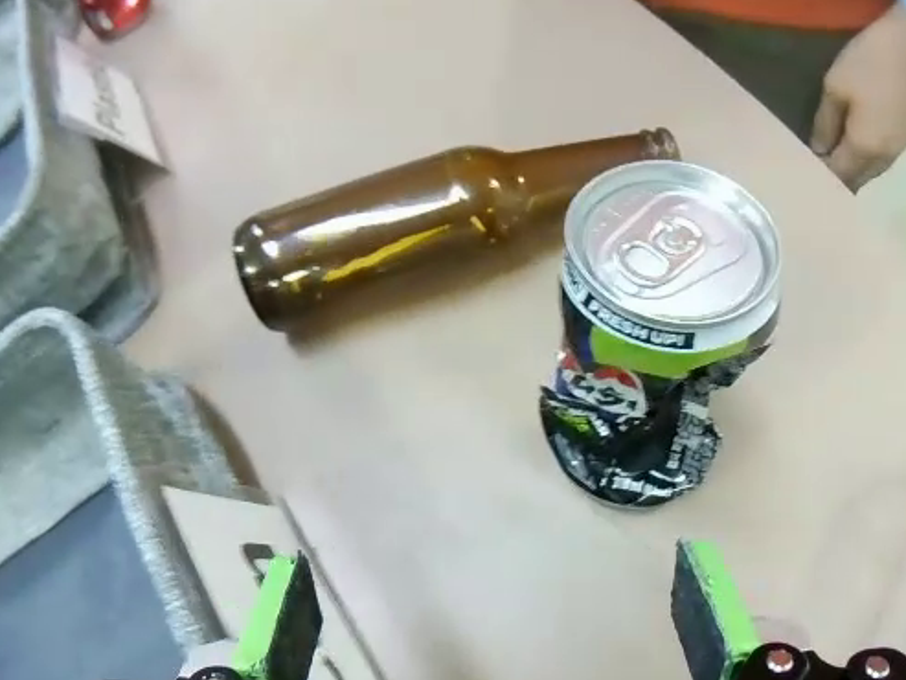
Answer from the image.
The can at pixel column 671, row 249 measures 5.2 centimeters across.
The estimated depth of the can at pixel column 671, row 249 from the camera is 15.3 centimeters.
